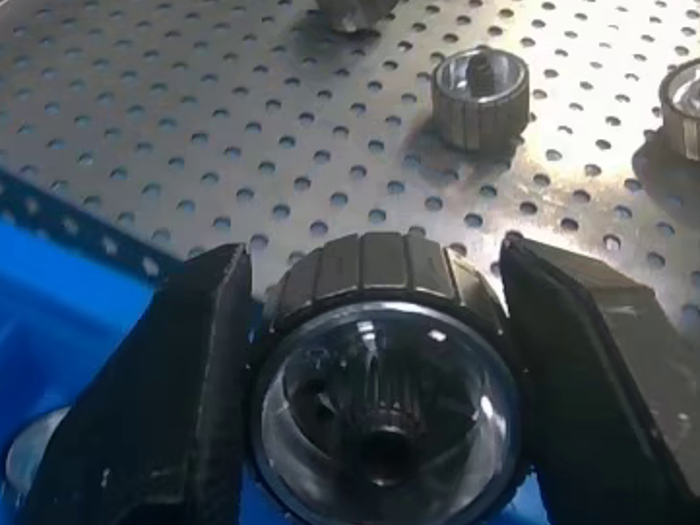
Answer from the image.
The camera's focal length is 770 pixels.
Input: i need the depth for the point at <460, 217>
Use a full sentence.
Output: Looking through the camera, the point at <460, 217> is about 271mm away.
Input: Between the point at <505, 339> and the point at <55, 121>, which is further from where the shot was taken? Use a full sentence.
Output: For the point at <55, 121> versus the point at <505, 339>, the deeper object is the point at <55, 121>.
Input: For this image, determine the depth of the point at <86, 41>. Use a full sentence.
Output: The picture puts the point at <86, 41> at a depth of 321mm.
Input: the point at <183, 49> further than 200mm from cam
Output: yes
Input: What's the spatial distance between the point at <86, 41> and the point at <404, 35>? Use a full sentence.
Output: Measured point to point, the point at <86, 41> and the point at <404, 35> are 140mm apart.
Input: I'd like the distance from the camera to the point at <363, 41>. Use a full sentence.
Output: The z-distance from the camera to the point at <363, 41> is 327mm.
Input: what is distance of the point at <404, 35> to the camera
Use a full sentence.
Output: The point at <404, 35> has a depth from the camera of 331mm.
